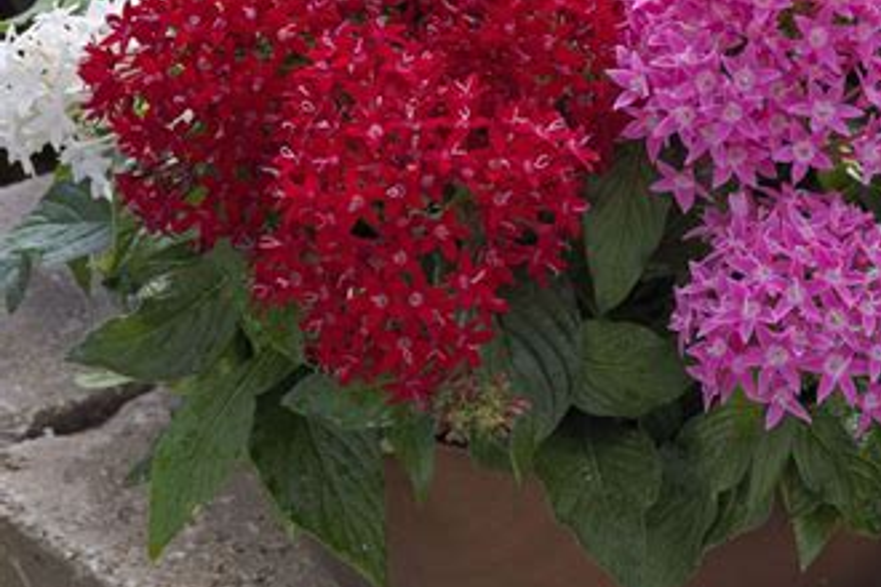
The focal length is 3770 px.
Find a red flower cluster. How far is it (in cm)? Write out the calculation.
Location: (372, 118)
Endpoints: (121, 145), (607, 86)
Size in the image = sqrt((607 - 121)^2 + (145 - 86)^2) = 490 px
True size: about 18.4 cm
Depth = focal length * true size / size in the image = 3770 * 18.4 / 490 = 141.6 cm
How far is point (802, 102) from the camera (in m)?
1.408
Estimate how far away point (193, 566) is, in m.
1.722
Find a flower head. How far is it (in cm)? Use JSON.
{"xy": [748, 41], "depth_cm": 140.0}
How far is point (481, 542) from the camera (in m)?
1.496
